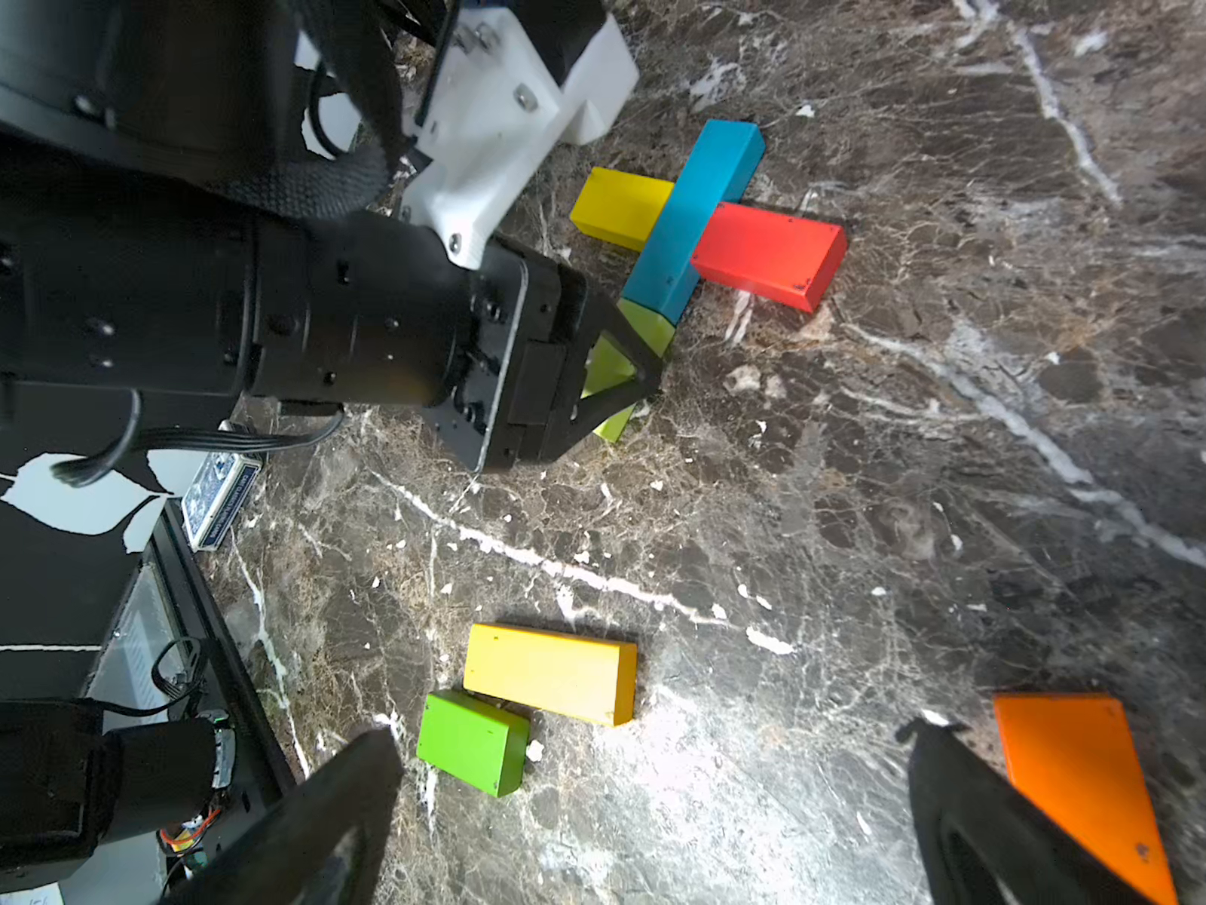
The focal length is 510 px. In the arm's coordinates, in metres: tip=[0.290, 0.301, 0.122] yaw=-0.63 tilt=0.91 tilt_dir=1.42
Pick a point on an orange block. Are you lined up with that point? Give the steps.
Orange block: at (1074, 768)
Where the gripper would land if lowered straight down: (797, 700)
Gap right in the picture ≈ 0.076 m
Gap up in the picture ≈ -0.009 m
Picture right, in the arm's axes = (cos(yaw), sin(yaw)) = (cos(-0.63), sin(-0.63)) = (0.808, -0.589)
Picture up, in the arm's axes = (-sin(yaw), cos(yaw)) = (0.589, 0.808)
Move = gap right × picture right + gap up × picture up = 0.076 × (0.808, -0.589) + (-0.009) × (0.589, 0.808) = (0.056, -0.052) m
Goal = tip + move = (0.290, 0.301) + (0.056, -0.052) = (0.346, 0.249) m
Distance to move = √(0.056² + (-0.052)²) = 0.076 m
Lined up (within 0.02 m)? 0.076 ≥ 0.02, so no
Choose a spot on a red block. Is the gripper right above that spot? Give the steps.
Red block: at (763, 253)
Where the gripper would land if lowered straight down: (797, 700)
Gap right in the picture ≈ 0.004 m
Gap up in the picture ≈ 0.165 m
Picture right, in the arm's axes = (cos(yaw), sin(yaw)) = (cos(-0.63), sin(-0.63)) = (0.808, -0.589)
Picture up, in the arm's axes = (-sin(yaw), cos(yaw)) = (0.589, 0.808)
Move = gap right × picture right + gap up × picture up = 0.004 × (0.808, -0.589) + 0.165 × (0.589, 0.808) = (0.100, 0.131) m
Goal = tip + move = (0.290, 0.301) + (0.100, 0.131) = (0.390, 0.432) m
Distance to move = √(0.100² + 0.131²) = 0.165 m
Lined up (within 0.02 m)? 0.165 ≥ 0.02, so no
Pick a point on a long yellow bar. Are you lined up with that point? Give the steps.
Long yellow bar: at (567, 673)
Where the gripper would land if lowered straight down: (797, 700)
Gap right in the picture ≈ -0.095 m
Gap up in the picture ≈ 0.006 m
Picture right, in the arm's axes = (cos(yaw), sin(yaw)) = (cos(-0.63), sin(-0.63)) = (0.808, -0.589)
Picture up, in the arm's axes = (-sin(yaw), cos(yaw)) = (0.589, 0.808)
Move = gap right × picture right + gap up × picture up = -0.095 × (0.808, -0.589) + 0.006 × (0.589, 0.808) = (-0.073, 0.061) m
Goal = tip + move = (0.290, 0.301) + (-0.073, 0.061) = (0.217, 0.362) m
Distance to move = √((-0.073)² + 0.061²) = 0.095 m
Lined up (within 0.02 m)? 0.095 ≥ 0.02, so no
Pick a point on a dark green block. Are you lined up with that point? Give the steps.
Dark green block: at (471, 737)
Where the gripper would land if lowered straight down: (797, 700)
Gap right in the picture ≈ -0.153 m
Gap up in the picture ≈ -0.023 m
Picture right, in the arm's axes = (cos(yaw), sin(yaw)) = (cos(-0.63), sin(-0.63)) = (0.808, -0.589)
Picture up, in the arm's axes = (-sin(yaw), cos(yaw)) = (0.589, 0.808)
Move = gap right × picture right + gap up × picture up = -0.153 × (0.808, -0.589) + (-0.023) × (0.589, 0.808) = (-0.137, 0.072) m
Goal = tip + move = (0.290, 0.301) + (-0.137, 0.072) = (0.153, 0.373) m
Distance to move = √((-0.137)² + 0.072²) = 0.155 m
Lined up (within 0.02 m)? 0.155 ≥ 0.02, so no
